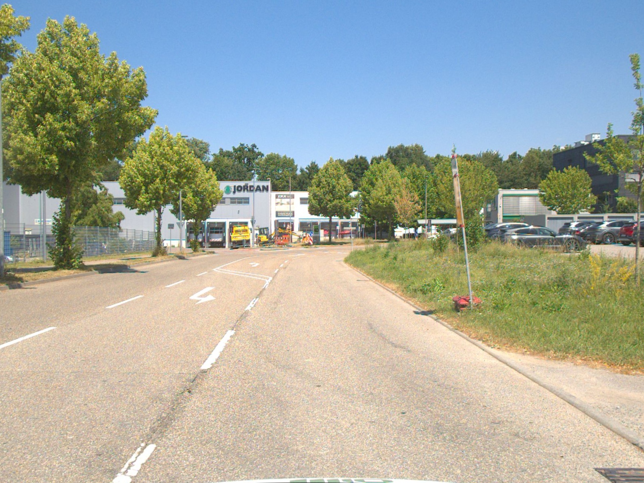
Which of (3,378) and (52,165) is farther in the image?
(52,165)

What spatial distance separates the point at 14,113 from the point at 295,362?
17786mm

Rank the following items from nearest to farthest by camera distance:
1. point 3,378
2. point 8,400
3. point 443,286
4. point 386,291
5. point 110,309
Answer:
point 8,400 < point 3,378 < point 110,309 < point 443,286 < point 386,291

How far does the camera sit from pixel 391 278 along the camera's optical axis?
72.6 ft

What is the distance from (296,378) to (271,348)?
75.1 inches

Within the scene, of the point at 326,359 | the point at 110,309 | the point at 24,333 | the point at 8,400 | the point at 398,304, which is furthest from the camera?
the point at 398,304

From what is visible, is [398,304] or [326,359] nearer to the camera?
[326,359]

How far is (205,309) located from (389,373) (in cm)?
695

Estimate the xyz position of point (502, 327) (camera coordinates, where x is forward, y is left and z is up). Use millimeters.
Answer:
(10412, -2871, -1304)

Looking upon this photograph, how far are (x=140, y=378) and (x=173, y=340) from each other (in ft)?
8.31

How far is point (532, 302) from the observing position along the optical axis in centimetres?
1260

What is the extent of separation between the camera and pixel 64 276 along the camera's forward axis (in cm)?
2170

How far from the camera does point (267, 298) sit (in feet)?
54.1

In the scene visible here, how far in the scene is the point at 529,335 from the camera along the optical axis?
9.38 meters

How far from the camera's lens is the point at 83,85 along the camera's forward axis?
22413 millimetres

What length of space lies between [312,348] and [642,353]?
4098mm

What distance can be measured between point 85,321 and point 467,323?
21.9ft

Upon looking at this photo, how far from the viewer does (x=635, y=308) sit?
1068 centimetres

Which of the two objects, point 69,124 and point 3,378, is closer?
point 3,378

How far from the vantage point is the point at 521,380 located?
7.15m

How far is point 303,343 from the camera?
9348 millimetres

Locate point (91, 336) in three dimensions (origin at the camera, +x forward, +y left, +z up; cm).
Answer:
(977, 348, -137)

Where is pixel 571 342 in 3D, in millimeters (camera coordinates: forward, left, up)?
(8553, -3250, -1250)
